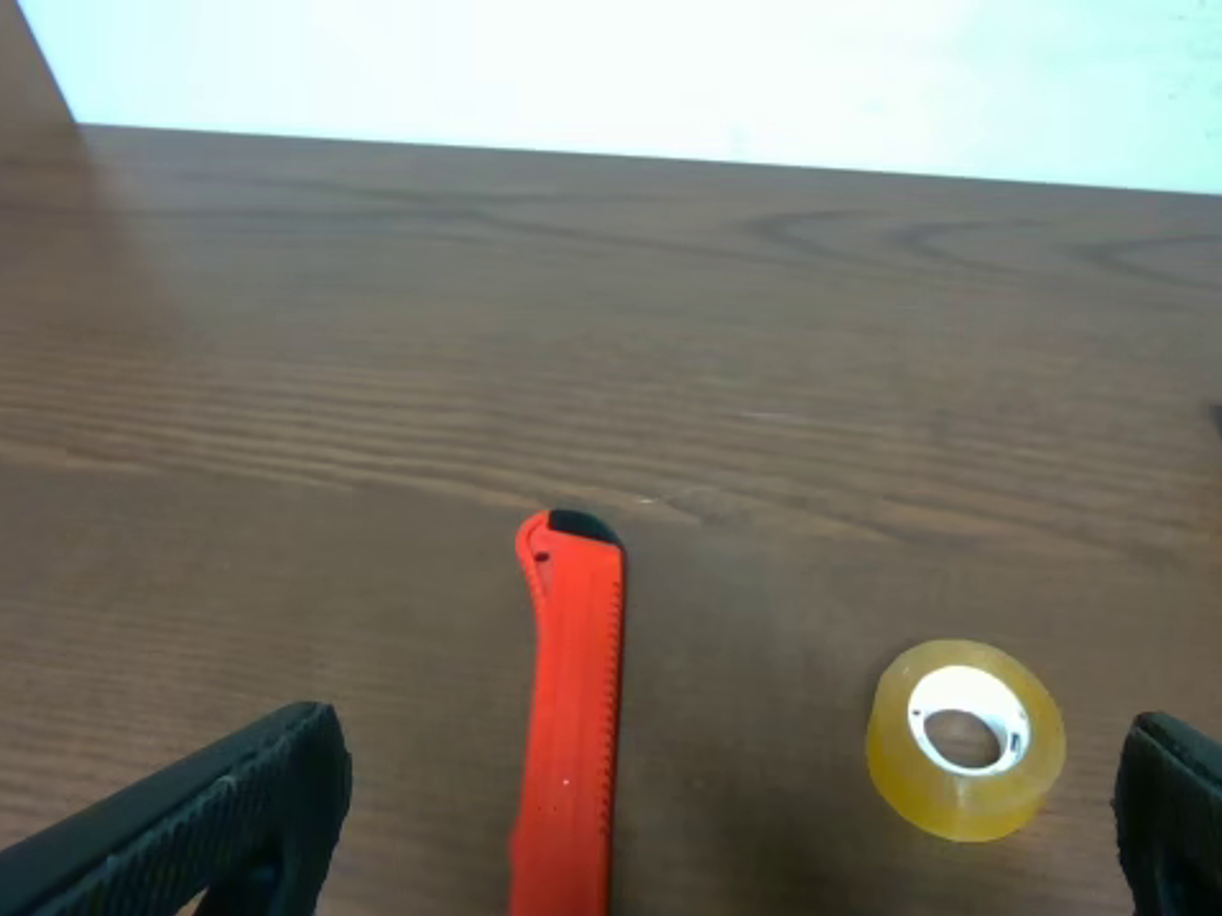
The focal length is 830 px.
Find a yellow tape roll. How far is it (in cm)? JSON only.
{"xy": [960, 802], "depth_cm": 22.2}
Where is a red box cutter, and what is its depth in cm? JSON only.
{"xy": [570, 549], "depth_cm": 28.3}
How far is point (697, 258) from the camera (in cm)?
47.2
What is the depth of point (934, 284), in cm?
45.5
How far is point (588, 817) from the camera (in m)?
0.218
